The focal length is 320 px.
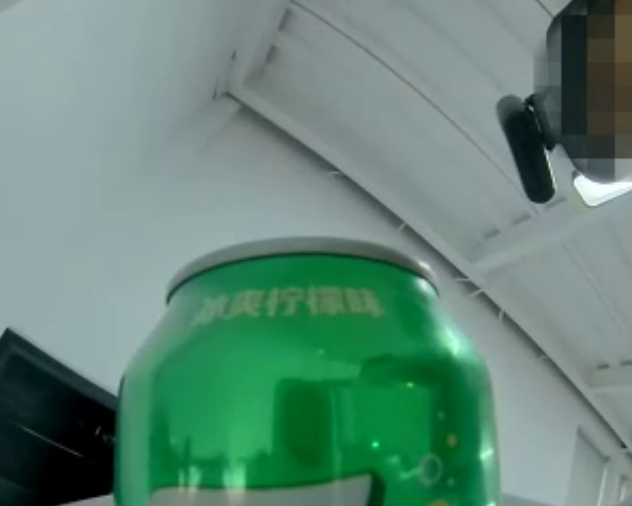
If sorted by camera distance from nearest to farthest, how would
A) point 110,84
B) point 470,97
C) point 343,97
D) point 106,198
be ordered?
point 110,84
point 106,198
point 470,97
point 343,97

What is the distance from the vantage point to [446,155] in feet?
6.167

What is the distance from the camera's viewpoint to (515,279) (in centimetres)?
223.4

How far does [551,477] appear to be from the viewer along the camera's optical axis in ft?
6.684

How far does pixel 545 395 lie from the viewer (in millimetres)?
2316

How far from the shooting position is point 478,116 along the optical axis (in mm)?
1635

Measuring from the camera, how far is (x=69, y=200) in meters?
1.081

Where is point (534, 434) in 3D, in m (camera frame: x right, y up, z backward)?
(1.838, -1.400, -2.111)

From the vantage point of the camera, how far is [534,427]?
2133mm

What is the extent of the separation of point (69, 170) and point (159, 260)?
579mm

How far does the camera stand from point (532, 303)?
2.309 meters

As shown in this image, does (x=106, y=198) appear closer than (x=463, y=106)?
Yes

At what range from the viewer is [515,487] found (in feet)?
6.046

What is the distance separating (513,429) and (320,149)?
8.024 ft

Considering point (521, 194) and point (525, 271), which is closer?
point (521, 194)

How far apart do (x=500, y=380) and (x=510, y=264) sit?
87.1 cm

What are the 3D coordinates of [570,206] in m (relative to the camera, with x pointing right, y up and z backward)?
(1.454, 0.322, -1.635)

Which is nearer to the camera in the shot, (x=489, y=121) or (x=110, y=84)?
(x=110, y=84)

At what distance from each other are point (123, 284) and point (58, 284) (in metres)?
0.285

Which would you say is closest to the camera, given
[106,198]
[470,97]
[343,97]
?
[106,198]

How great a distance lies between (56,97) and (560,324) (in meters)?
3.335

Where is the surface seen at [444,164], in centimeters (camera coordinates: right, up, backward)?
(77.1, 55.4, -192.4)

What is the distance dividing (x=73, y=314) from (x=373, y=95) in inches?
73.96
